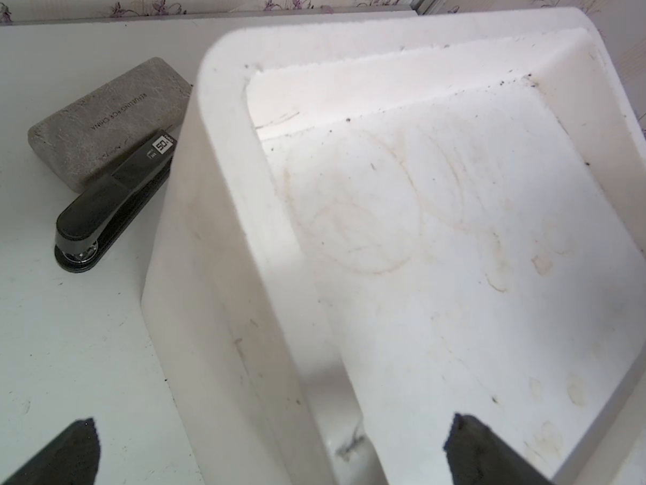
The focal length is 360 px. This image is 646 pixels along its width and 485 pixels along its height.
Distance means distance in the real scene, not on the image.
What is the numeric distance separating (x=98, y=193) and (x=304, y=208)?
227 mm

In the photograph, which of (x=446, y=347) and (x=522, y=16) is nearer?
(x=446, y=347)

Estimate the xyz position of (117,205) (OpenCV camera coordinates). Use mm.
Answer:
(-174, -29, 284)

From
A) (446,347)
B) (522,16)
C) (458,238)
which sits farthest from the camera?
(522,16)

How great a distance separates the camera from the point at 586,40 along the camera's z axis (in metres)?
0.237

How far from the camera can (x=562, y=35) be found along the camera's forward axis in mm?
224

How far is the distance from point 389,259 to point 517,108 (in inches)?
5.86

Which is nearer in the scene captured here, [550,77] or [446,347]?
[446,347]

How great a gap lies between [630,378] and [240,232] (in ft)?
0.737

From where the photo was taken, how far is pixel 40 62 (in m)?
0.338

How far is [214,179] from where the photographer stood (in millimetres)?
97

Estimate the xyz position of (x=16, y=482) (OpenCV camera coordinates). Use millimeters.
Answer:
(-60, 44, 64)

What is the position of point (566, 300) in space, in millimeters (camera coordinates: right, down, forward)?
(121, 27, 202)

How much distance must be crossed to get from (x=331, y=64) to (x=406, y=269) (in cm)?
8.0

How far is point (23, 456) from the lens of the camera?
0.245 meters

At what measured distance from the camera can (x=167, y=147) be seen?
1.113 feet

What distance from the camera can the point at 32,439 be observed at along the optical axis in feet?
0.819

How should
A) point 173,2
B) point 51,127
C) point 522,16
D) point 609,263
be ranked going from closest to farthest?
point 522,16 < point 609,263 < point 51,127 < point 173,2

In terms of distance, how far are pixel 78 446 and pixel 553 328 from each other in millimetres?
200

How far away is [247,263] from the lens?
9.5cm

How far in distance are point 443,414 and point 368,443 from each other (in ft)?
0.181

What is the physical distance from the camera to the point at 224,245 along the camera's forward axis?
10.5 centimetres

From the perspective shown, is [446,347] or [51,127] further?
[51,127]
